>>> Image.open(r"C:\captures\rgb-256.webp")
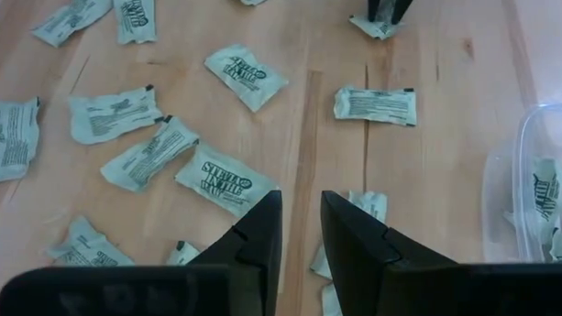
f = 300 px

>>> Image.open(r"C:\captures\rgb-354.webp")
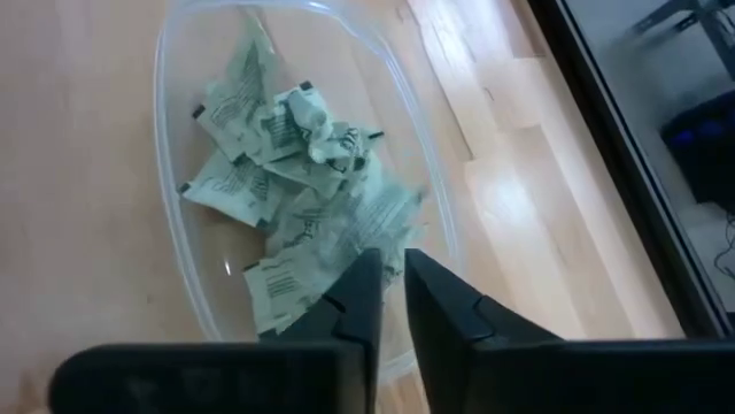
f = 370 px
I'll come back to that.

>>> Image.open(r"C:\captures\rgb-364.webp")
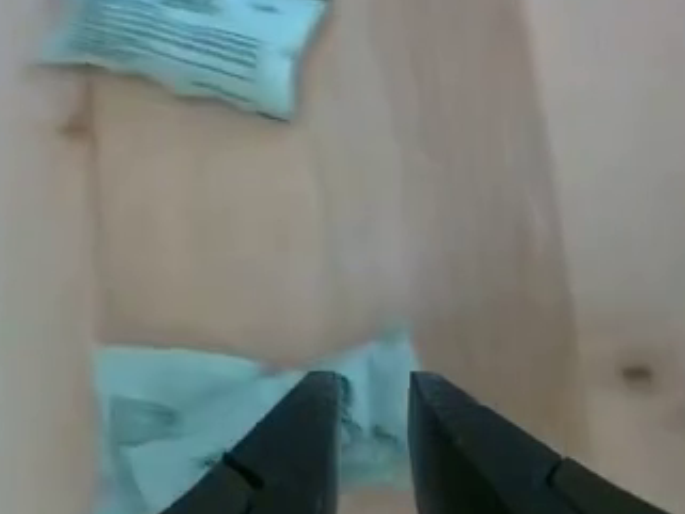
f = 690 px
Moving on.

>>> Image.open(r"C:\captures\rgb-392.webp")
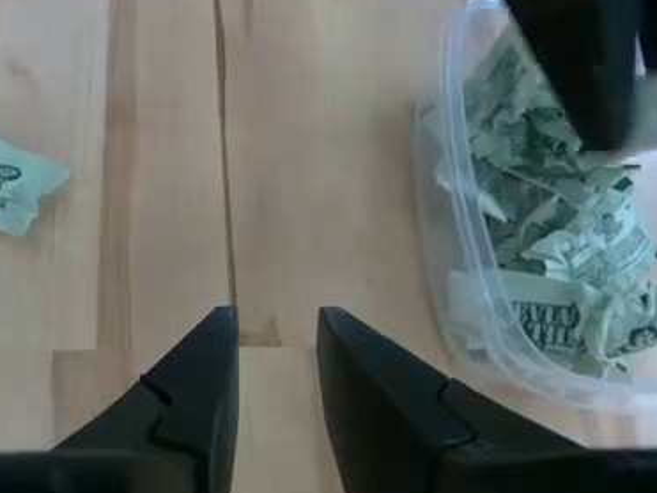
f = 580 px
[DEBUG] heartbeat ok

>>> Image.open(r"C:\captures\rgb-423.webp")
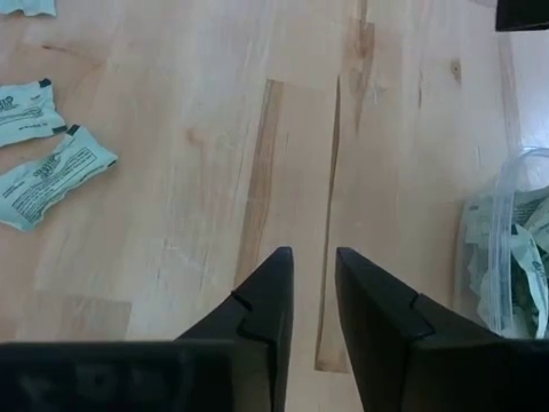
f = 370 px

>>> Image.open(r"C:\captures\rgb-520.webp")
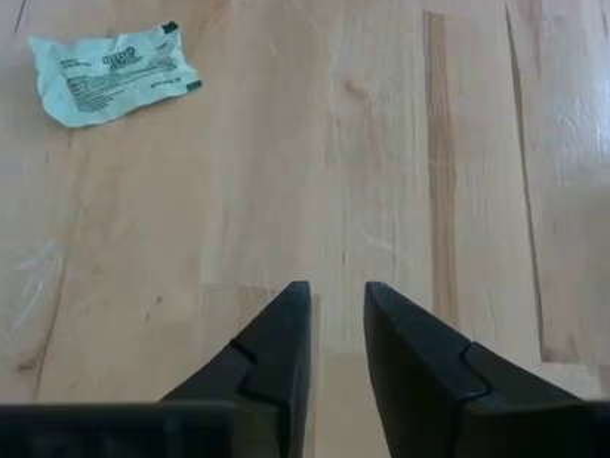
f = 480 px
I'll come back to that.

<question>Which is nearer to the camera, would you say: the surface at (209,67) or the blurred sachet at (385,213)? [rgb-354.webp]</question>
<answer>The blurred sachet at (385,213)</answer>
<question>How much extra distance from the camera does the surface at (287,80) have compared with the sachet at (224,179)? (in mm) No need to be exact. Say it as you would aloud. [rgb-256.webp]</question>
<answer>Thirty-six millimetres</answer>
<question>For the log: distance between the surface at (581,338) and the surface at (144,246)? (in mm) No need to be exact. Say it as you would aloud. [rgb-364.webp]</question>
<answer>Eighty-five millimetres</answer>
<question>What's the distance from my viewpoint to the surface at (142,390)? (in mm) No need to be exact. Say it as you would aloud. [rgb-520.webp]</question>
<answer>One hundred fifty-three millimetres</answer>
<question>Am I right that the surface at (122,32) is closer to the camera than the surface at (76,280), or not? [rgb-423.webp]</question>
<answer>No</answer>
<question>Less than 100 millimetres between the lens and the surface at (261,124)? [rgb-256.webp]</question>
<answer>No</answer>
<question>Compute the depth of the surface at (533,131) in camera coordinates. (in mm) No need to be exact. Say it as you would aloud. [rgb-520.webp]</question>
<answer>Two hundred fourteen millimetres</answer>
